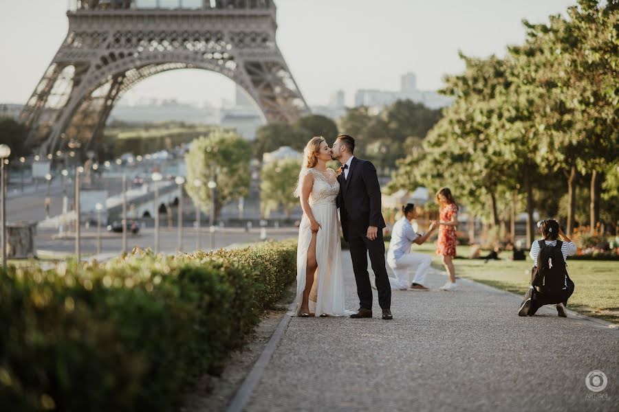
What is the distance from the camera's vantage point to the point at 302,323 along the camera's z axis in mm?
9203

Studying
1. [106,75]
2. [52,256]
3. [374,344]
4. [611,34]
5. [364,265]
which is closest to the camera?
[374,344]

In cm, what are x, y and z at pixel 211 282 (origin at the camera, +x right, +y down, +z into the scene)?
(-63, 49, 600)

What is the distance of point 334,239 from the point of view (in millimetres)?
9984

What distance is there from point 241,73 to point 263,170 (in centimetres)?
1368

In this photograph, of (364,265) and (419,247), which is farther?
(419,247)

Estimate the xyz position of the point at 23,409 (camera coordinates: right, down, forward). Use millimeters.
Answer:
(-1067, 761, 3488)

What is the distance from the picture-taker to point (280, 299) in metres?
12.6

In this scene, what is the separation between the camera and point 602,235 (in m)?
27.5

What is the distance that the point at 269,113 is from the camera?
67.8 m

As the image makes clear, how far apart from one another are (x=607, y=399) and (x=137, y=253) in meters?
4.45

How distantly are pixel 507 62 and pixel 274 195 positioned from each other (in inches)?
1753

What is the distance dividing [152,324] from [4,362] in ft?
2.30

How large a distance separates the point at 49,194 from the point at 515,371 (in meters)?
67.7

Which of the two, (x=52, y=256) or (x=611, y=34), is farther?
(x=52, y=256)

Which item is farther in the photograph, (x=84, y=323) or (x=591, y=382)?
(x=591, y=382)

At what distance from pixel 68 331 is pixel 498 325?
6.28 m

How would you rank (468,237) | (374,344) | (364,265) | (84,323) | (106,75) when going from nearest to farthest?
(84,323), (374,344), (364,265), (468,237), (106,75)

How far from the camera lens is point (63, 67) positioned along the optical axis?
64.9 meters

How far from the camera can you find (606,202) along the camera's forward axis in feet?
149

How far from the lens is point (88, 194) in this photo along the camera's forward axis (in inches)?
2586

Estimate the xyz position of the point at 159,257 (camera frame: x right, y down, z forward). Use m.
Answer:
(-1.10, 0.38, 6.85)

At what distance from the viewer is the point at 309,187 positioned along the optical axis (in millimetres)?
9867
